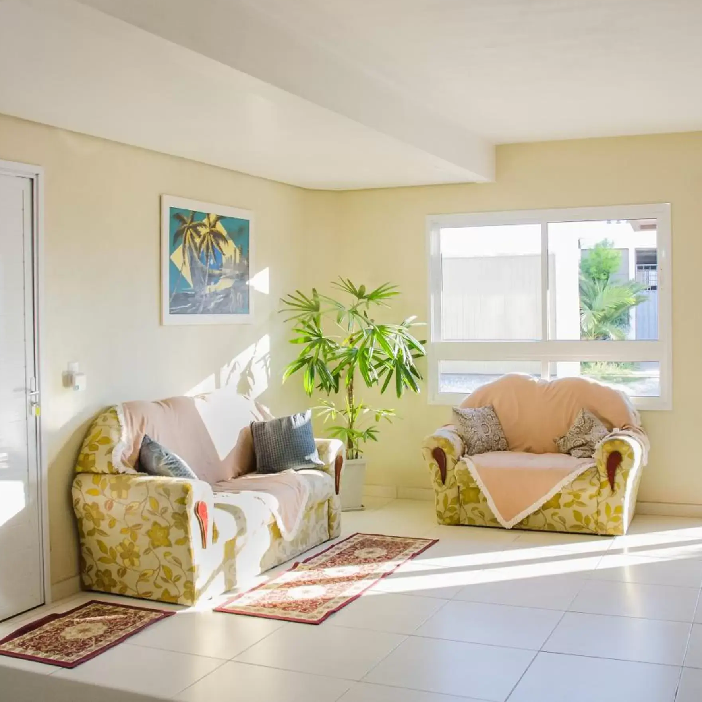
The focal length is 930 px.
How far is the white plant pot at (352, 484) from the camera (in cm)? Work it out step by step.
Opposite edges: (354, 458), (350, 511)
Physical size: about 38.0 cm
Size in pixels = sqrt((354 - 350)^2 + (511 - 458)^2) = 53 px
Distance = focal length * physical size / size in pixels = 930 * 38.0 / 53 = 666.8 cm
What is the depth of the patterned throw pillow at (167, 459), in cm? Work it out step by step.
Opposite edges: (141, 441), (196, 479)
Physical size: about 35.3 cm
Size in pixels = sqrt((196 - 141)^2 + (479 - 441)^2) = 67 px
Distance = focal length * physical size / size in pixels = 930 * 35.3 / 67 = 490.0 cm
